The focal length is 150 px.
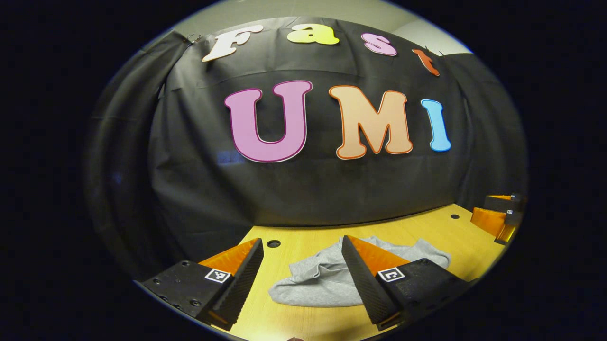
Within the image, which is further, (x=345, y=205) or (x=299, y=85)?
(x=345, y=205)

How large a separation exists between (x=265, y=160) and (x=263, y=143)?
63 mm

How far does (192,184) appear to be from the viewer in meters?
0.473

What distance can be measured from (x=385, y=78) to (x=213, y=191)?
2.802 feet

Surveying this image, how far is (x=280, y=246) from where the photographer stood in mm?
517

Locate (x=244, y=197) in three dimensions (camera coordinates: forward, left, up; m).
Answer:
(0.514, 0.211, -0.101)

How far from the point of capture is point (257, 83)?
0.425 meters

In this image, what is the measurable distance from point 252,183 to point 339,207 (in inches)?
12.97

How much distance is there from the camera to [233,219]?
1.777 feet

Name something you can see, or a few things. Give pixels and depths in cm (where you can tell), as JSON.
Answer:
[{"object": "grey garment", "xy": [322, 279]}, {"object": "black cloth wall", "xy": [303, 189], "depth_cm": 49.9}, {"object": "yellow wooden table", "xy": [427, 232]}]

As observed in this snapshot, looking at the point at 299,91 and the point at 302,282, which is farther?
the point at 299,91

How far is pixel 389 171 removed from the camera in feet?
1.658

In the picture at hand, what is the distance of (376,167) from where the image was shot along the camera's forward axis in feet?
1.630

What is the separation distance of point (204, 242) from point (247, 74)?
799 millimetres

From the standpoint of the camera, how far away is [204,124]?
1.455 feet

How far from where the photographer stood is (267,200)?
0.514m

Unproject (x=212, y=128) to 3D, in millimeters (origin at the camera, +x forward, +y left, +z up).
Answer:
(450, 323, 181)
